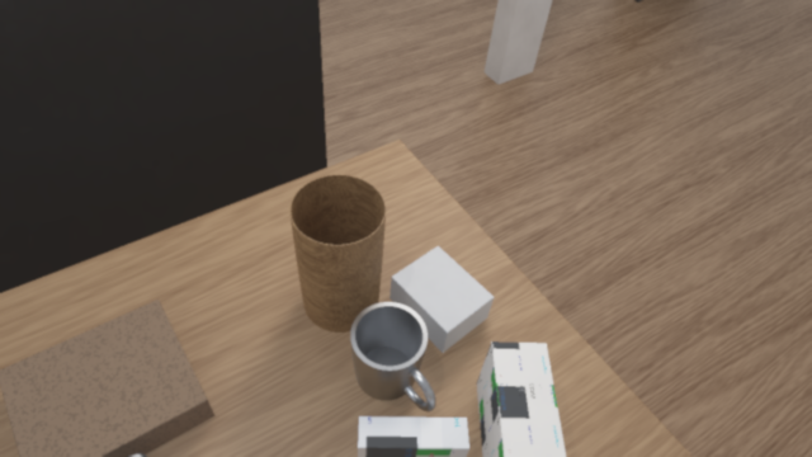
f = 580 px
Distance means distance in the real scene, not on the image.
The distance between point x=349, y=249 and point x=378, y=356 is 6.8 inches.
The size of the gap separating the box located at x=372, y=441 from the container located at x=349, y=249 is 5.0 inches.
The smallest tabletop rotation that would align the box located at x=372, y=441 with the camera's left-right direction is 1°.
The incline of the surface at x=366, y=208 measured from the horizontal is 90°.
